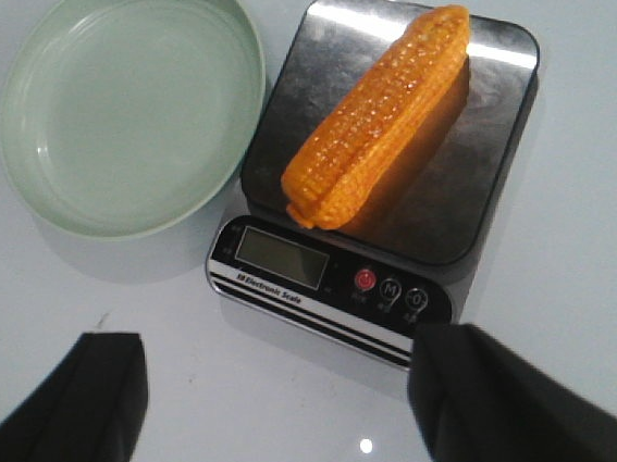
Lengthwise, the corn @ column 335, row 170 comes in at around 14 cm.
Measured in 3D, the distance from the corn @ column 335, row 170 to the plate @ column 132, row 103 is 19 cm.
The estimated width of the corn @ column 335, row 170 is 4 cm.
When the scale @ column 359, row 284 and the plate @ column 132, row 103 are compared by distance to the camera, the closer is the scale.
